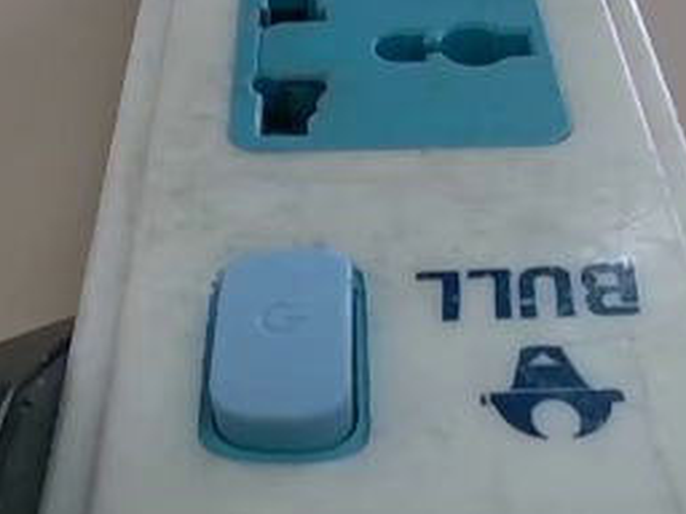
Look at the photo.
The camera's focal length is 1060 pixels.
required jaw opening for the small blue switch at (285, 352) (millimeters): 12
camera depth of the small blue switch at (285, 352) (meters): 0.081
